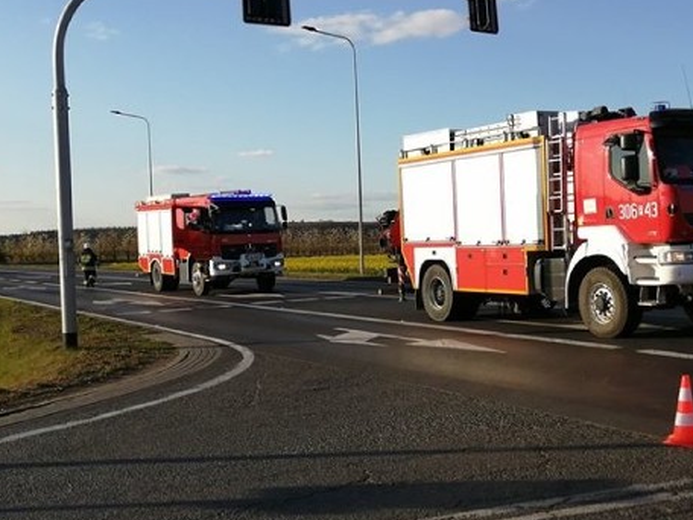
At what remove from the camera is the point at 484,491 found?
602 cm

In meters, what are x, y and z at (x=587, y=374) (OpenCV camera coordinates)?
(2.54, 1.21, 10.68)

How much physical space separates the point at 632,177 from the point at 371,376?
4615 millimetres

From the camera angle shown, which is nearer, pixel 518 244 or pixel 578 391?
pixel 578 391

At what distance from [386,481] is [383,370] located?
17.2ft

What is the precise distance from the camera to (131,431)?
845 cm

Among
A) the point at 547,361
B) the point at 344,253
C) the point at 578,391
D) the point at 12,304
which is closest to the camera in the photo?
the point at 578,391

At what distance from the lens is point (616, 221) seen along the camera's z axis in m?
13.6

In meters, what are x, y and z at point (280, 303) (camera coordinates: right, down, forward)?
(-1.53, 1.03, 24.46)

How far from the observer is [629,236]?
1340 cm

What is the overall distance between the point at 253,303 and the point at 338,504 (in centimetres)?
1913

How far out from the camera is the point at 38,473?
7.04m

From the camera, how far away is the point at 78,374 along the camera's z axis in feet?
40.1

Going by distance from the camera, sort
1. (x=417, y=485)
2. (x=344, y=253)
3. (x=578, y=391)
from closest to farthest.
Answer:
1. (x=417, y=485)
2. (x=578, y=391)
3. (x=344, y=253)

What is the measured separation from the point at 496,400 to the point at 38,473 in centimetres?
401

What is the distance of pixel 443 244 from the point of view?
17522 millimetres

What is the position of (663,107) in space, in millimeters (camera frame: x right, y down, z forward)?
(4229, -2043, 13518)

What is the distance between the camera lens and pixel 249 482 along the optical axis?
653 centimetres

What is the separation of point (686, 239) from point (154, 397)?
6999mm

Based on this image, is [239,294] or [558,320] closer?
[558,320]

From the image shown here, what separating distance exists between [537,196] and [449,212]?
95.2 inches

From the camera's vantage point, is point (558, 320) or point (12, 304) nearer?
point (558, 320)

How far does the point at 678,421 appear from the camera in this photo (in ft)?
23.1
